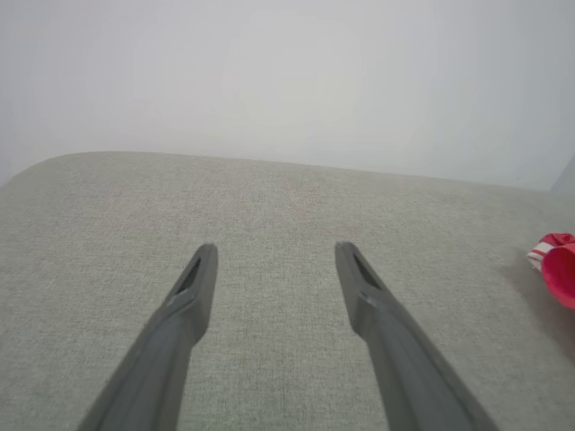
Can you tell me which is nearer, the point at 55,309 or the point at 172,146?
the point at 55,309

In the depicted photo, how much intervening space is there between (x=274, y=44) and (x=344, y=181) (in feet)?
0.92

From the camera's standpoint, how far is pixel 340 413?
0.17 metres

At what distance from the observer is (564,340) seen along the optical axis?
221 millimetres

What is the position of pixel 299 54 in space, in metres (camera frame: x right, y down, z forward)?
(0.021, -0.280, 0.504)

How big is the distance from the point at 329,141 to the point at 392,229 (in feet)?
1.12

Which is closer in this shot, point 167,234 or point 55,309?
point 55,309

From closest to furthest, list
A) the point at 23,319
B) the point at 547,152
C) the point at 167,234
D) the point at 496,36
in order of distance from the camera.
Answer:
the point at 23,319, the point at 167,234, the point at 496,36, the point at 547,152

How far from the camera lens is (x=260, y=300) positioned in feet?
0.72

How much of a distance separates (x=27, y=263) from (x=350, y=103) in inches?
21.02

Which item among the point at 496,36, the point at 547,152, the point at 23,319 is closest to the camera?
the point at 23,319

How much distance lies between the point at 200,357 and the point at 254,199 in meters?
0.18

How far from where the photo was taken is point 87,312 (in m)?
0.20

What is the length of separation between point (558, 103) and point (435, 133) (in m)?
0.26

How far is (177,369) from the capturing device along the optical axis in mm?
69

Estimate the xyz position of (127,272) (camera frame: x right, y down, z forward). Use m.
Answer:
(-0.127, 0.045, 0.230)

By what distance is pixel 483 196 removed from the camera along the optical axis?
0.41 m

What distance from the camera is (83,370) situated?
0.558 feet

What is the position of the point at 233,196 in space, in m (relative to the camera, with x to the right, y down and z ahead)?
(-0.062, -0.022, 0.334)

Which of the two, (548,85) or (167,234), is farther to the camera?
(548,85)

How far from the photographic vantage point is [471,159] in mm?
653

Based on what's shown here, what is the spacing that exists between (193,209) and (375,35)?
1.413 ft

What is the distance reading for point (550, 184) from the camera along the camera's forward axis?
0.70 metres
